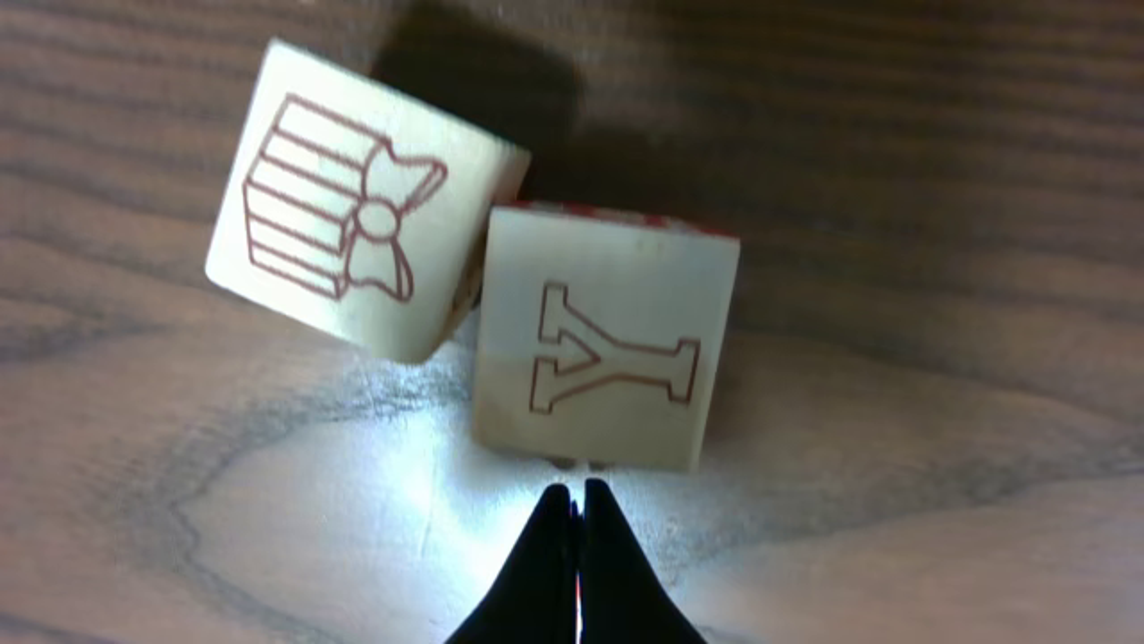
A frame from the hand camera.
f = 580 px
[INFO] the block near (370, 177) width (real) (mm): 31
[INFO] the block near (370, 177) camera distance (mm): 68
